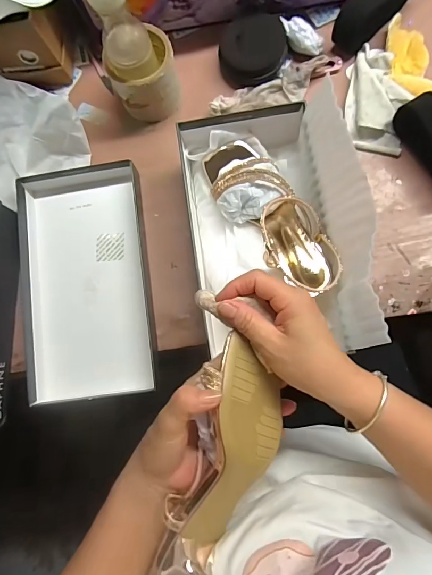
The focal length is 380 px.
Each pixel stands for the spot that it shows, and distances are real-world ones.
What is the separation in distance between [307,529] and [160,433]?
0.450ft

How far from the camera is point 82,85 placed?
576 mm

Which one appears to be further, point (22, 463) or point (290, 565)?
point (22, 463)

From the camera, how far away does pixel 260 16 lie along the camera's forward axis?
51.5 cm

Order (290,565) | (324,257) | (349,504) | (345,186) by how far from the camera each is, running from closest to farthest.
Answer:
(290,565)
(349,504)
(345,186)
(324,257)

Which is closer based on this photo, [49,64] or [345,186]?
[345,186]

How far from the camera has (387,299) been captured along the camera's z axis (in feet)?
1.597

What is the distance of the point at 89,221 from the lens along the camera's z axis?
0.540 m

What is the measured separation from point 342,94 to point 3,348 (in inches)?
22.85

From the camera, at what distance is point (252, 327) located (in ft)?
1.018

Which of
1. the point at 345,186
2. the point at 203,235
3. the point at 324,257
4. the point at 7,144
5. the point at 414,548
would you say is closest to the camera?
the point at 414,548

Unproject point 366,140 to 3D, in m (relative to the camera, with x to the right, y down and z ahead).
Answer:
(0.205, -0.200, 0.513)

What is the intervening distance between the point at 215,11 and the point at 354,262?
0.426 m

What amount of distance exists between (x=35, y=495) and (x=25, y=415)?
0.287 m

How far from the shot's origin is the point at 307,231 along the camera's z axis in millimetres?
447

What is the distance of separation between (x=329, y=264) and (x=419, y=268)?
0.145 m

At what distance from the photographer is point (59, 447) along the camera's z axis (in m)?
1.418

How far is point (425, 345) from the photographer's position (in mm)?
1087

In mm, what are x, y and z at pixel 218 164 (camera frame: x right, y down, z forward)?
(3, -158, 486)

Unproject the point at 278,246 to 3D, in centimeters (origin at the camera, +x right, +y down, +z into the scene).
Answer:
(7.5, -4.9, 45.5)

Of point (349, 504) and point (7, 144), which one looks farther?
point (7, 144)

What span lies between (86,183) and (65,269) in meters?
0.146

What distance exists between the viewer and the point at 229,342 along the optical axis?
321mm
